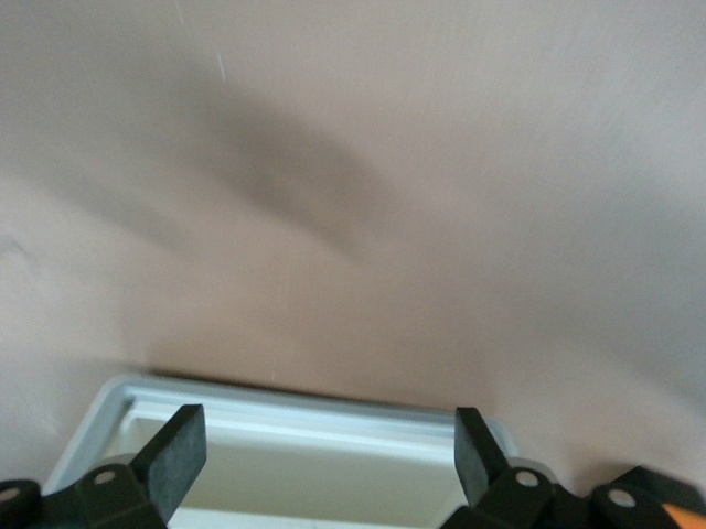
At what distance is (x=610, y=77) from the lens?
178mm

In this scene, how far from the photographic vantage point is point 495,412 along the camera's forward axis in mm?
317

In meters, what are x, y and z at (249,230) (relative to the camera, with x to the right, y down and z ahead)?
(-0.057, -0.021, 0.230)

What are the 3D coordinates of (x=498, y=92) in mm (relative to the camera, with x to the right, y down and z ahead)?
(61, -76, 183)

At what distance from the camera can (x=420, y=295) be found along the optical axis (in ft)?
0.828

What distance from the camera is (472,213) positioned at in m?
0.219

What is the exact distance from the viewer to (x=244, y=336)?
0.911ft

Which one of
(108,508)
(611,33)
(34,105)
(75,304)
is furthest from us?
(75,304)

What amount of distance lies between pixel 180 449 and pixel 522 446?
298mm

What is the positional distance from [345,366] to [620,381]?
19.0 cm

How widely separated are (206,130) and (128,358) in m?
0.182

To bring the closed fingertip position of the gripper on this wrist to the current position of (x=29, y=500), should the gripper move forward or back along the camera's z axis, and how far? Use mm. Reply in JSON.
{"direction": "back", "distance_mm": 69}

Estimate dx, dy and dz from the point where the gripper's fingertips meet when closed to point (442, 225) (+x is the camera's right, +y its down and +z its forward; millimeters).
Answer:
(55, -85, 59)

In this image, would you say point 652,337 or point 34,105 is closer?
point 34,105

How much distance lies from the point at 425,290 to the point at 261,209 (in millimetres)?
103

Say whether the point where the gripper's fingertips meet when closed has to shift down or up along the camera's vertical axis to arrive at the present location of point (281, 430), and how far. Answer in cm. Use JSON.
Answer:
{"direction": "down", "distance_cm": 5.0}

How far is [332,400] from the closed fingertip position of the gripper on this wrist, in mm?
153

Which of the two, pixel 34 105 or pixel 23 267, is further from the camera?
pixel 23 267

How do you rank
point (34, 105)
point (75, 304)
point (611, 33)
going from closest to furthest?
point (611, 33), point (34, 105), point (75, 304)

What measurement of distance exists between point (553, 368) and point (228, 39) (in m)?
0.270

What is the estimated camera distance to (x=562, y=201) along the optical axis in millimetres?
213

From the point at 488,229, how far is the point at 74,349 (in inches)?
11.10

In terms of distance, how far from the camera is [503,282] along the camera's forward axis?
24.5 cm

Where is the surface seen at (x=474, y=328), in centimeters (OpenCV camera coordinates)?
(7.4, 3.7, 26.7)

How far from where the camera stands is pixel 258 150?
203mm

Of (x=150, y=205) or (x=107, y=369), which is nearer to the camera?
(x=150, y=205)

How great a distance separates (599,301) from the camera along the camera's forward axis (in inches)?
9.87
